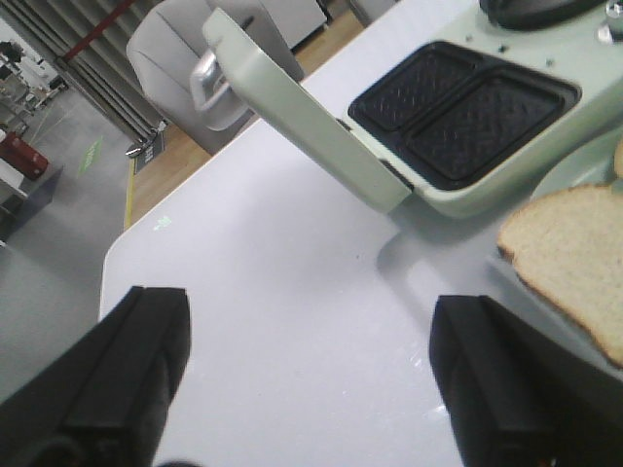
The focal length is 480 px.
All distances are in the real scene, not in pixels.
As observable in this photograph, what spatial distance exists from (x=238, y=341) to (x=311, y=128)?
289mm

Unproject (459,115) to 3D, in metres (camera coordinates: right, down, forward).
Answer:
(0.136, -0.089, 0.442)

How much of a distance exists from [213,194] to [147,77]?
0.901 metres

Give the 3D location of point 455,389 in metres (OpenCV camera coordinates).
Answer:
(0.028, 0.035, 0.093)

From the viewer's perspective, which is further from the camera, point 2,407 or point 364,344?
point 364,344

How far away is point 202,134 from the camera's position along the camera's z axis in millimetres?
1592

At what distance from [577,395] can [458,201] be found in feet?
1.040

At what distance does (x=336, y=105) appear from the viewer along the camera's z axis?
0.726m

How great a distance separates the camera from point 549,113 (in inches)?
14.72

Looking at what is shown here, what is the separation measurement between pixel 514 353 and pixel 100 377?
0.235ft

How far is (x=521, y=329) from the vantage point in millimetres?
90

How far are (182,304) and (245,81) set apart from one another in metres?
0.216

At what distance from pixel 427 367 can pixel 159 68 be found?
1.447 metres

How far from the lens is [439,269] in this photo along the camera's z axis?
41.2cm

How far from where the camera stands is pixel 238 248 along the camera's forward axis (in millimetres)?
627

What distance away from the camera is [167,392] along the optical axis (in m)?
0.094

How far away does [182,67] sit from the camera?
159.2 cm

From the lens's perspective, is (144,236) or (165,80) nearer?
(144,236)

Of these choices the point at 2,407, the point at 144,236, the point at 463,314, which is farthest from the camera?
the point at 144,236

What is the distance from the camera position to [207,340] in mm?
540

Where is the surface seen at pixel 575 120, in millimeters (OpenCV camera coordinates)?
(198, -69, 363)

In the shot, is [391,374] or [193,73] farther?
[193,73]

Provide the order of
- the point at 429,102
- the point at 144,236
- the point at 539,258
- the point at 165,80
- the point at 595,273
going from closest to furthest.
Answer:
the point at 595,273 → the point at 539,258 → the point at 429,102 → the point at 144,236 → the point at 165,80
